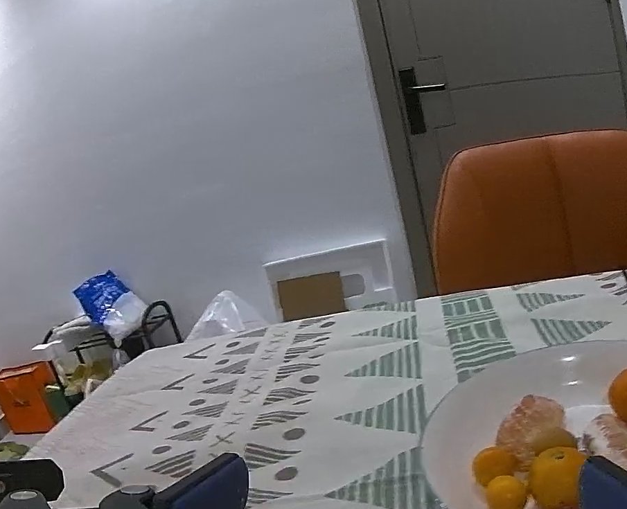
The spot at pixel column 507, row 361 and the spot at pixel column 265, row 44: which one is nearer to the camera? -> spot at pixel column 507, row 361
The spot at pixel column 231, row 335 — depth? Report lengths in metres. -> 0.69
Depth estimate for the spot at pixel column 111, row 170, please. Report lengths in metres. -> 2.03
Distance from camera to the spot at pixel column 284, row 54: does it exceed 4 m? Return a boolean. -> False
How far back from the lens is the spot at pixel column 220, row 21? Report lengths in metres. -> 1.78
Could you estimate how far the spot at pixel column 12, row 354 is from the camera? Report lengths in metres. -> 2.43
